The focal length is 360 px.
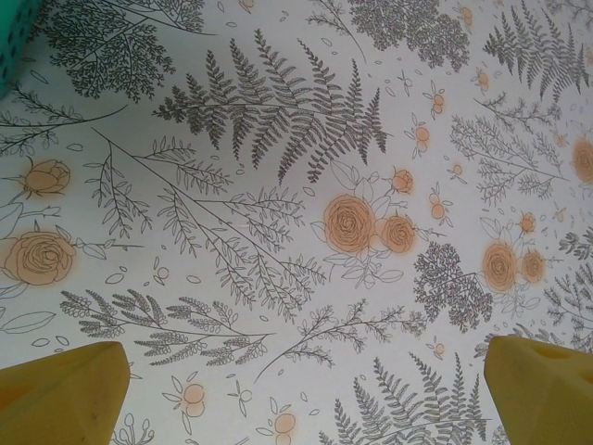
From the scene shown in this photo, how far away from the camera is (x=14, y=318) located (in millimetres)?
167

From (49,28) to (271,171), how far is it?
0.138m

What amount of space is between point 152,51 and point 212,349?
0.173m

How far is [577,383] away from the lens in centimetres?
6.6

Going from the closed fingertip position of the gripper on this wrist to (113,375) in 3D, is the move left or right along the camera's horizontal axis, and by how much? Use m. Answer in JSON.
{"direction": "left", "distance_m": 0.048}

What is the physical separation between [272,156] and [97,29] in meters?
0.118

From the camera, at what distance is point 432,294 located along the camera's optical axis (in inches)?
10.48

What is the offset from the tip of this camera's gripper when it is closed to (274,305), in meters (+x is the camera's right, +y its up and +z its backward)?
(-0.017, -0.015, -0.124)

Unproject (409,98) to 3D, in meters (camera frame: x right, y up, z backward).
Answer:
(0.085, 0.096, -0.279)

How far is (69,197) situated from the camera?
0.181 m

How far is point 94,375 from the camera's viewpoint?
3.15 inches

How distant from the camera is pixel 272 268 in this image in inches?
8.66

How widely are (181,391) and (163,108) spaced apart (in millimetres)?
157

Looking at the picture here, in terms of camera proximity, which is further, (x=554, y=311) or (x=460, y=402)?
(x=554, y=311)

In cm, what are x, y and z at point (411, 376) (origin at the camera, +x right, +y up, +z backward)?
(7.8, -10.7, -25.1)

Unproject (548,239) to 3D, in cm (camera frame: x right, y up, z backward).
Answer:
(22.7, -1.5, -32.6)

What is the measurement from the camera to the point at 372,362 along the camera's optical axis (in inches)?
9.45

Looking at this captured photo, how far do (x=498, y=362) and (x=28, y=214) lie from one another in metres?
0.204

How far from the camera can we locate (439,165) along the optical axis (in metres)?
0.283

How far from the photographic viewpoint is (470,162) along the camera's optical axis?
297 mm

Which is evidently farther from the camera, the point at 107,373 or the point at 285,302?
the point at 285,302

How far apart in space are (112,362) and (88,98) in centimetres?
15.7

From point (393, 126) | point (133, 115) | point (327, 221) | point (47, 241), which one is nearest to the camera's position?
point (47, 241)

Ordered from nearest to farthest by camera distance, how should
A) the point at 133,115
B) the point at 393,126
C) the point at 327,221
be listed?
the point at 133,115 → the point at 327,221 → the point at 393,126

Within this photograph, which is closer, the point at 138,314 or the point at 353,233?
the point at 138,314

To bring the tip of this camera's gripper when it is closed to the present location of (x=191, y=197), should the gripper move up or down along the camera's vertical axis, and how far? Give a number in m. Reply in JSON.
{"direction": "up", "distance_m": 0.049}

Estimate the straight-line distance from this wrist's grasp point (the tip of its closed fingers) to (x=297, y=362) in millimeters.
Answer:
135
